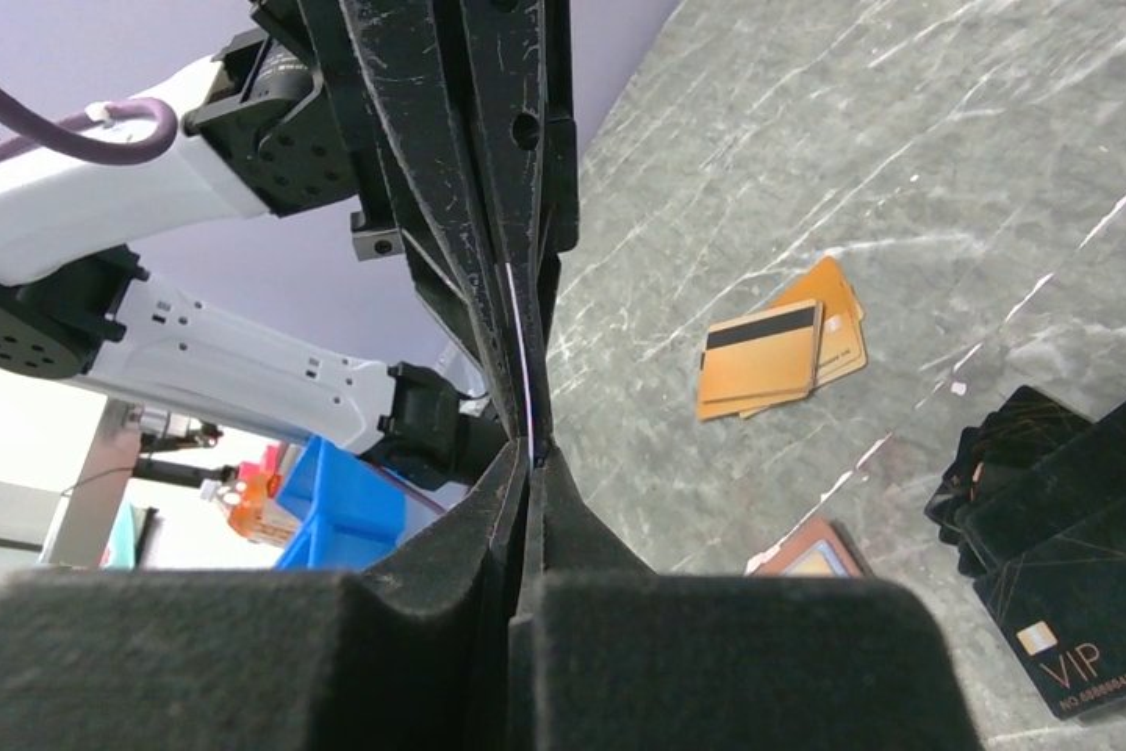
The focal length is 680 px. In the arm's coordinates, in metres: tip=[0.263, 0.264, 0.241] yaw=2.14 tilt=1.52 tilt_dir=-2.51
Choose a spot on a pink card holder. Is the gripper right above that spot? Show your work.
Pink card holder: pixel (809, 551)
Spot straight below the gripper: (1024, 622)
Error right in the image ≈ -0.083 m
Error up in the image ≈ 0.053 m
Image right, in the arm's axes = (cos(yaw), sin(yaw)) = (cos(2.14), sin(2.14)) = (-0.539, 0.842)
Image up, in the arm's axes = (-sin(yaw), cos(yaw)) = (-0.842, -0.539)
Move = error right × image right + error up × image up = -0.083 × (-0.539, 0.842) + 0.053 × (-0.842, -0.539) = (0.000, -0.098) m
Target = tip + move = (0.263, 0.264) + (0.000, -0.098) = (0.263, 0.166) m
Distance to move = √(0.000² + (-0.098)²) = 0.098 m
Lined up (within 0.02 m)? 0.098 ≥ 0.02, so no
